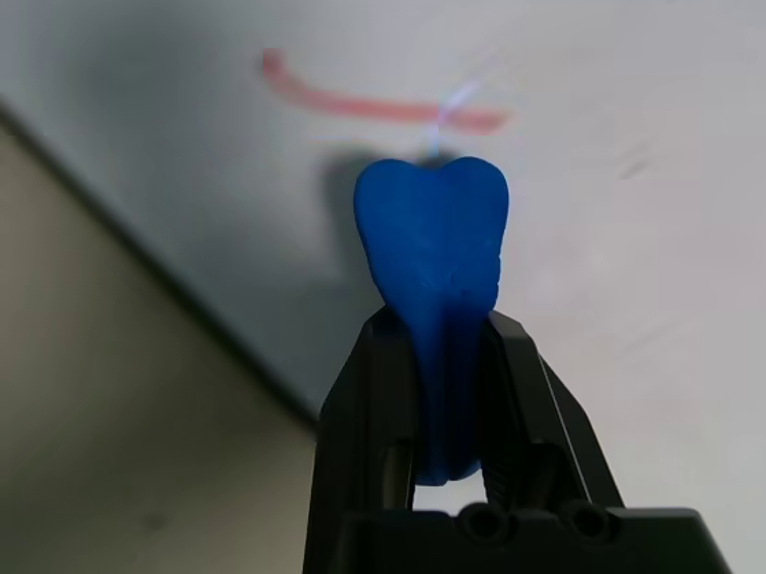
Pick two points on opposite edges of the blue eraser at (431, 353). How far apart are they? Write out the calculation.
Physical size ≈ 6.7 cm
Edges: (431, 169), (431, 484)
Size in pixels = 484 − 169 = 315 px
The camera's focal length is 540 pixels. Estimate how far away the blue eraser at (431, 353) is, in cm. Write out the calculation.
Distance from the camera = focal length × physical size ÷ size in pixels = 540 × 6.7 ÷ 315 = 11.5 cm
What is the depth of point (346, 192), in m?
0.14
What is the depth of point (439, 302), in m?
0.11
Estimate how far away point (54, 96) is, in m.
0.13
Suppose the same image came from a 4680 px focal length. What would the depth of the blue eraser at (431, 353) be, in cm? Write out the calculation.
Distance from the camera = focal length × physical size ÷ size in pixels = 4680 × 6.7 ÷ 315 = 99.5 cm
